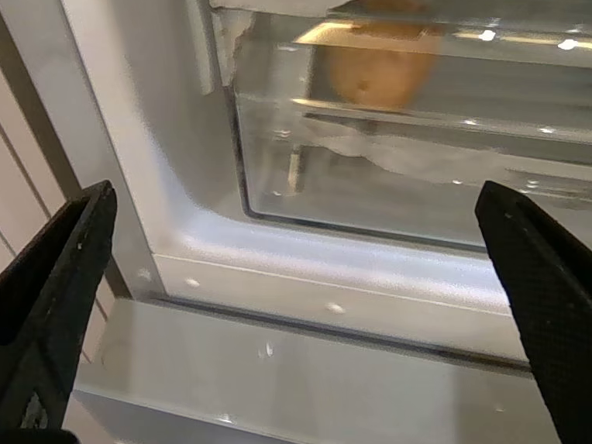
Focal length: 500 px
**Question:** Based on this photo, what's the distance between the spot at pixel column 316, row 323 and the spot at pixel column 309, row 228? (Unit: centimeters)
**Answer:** 6 cm.

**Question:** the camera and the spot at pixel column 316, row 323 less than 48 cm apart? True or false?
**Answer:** True.

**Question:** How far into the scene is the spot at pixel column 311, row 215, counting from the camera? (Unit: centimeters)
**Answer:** 27 cm.

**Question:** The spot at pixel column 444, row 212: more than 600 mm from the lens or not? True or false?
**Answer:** False.

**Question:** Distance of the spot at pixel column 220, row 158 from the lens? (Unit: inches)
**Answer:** 10 in.

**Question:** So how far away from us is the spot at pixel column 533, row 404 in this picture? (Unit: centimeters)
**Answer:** 27 cm.

